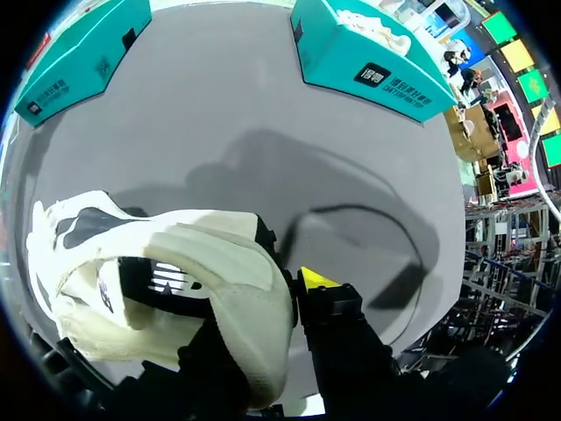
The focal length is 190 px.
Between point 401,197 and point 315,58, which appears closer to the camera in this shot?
point 315,58

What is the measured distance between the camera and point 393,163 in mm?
319

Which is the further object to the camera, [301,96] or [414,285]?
[414,285]

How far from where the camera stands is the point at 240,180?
0.236 m

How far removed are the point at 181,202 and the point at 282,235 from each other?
13.8cm

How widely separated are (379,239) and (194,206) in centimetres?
29.3

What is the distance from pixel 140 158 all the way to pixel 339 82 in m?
0.349

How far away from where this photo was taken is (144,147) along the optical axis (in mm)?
201

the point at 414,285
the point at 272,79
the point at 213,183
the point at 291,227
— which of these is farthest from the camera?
the point at 414,285

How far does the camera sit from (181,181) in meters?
0.213

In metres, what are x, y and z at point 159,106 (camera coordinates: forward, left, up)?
(0.212, 0.195, 0.148)

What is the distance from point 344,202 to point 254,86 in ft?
0.773

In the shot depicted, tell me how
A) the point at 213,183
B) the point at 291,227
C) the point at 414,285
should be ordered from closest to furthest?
1. the point at 213,183
2. the point at 291,227
3. the point at 414,285

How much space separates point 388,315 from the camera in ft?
0.910

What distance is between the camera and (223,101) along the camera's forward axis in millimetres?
242

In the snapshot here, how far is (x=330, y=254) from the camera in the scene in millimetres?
257

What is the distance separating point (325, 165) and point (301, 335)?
0.263 m

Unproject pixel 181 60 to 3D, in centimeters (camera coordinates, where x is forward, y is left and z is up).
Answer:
(22.8, 18.9, 26.1)

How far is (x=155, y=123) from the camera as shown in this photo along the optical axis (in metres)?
0.209

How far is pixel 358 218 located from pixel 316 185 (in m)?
0.089

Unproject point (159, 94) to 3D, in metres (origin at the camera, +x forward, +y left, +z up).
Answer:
(0.213, 0.202, 0.174)

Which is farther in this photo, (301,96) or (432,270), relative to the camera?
(432,270)

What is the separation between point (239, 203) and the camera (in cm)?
23.2
